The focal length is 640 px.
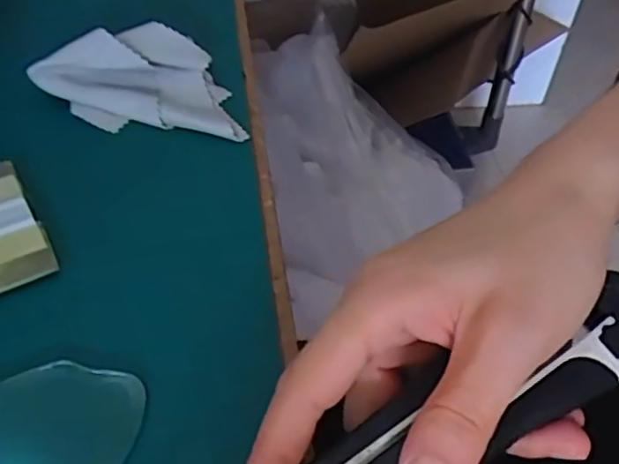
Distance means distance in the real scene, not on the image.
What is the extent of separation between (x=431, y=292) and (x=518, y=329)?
0.027m

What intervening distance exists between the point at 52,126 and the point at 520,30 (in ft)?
3.558

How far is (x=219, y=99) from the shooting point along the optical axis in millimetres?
340

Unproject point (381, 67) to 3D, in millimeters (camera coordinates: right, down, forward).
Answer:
(127, -291, 1138)

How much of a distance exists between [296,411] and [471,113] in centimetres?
141.2

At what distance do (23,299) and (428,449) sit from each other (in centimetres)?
16.2

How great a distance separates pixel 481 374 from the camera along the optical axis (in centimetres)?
18.7

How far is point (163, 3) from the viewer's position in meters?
0.525

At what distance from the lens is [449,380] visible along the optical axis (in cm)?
19.2

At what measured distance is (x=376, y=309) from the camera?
7.77 inches

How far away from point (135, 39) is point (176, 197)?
84 mm

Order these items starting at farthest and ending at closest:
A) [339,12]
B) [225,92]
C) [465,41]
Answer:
1. [465,41]
2. [339,12]
3. [225,92]

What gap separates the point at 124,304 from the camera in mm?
258

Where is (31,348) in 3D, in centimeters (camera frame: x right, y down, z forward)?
(-10.1, 4.2, 23.3)

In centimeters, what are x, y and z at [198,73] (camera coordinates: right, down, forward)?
(-5.8, -8.3, 33.6)

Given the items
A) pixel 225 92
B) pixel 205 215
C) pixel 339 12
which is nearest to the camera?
pixel 205 215

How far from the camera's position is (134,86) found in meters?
0.326

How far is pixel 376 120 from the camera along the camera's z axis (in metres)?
1.011

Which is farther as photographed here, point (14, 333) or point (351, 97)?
point (351, 97)

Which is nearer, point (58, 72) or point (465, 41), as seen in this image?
point (58, 72)

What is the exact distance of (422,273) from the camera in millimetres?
199

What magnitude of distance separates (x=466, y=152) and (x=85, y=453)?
1.237 m

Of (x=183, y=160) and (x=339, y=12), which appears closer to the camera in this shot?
(x=183, y=160)
